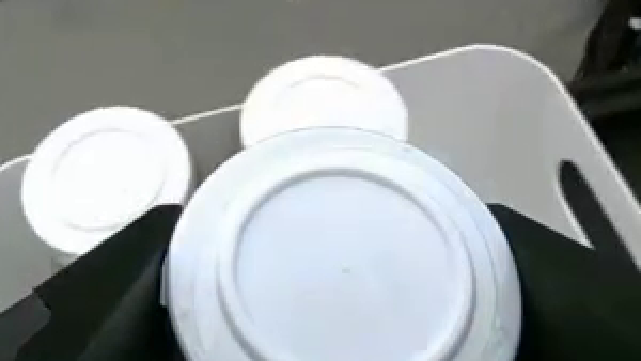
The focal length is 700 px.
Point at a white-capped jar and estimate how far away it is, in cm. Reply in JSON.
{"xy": [345, 297], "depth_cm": 8.6}
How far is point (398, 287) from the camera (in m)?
0.088
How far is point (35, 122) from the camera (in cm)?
137.8
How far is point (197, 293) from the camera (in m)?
0.086
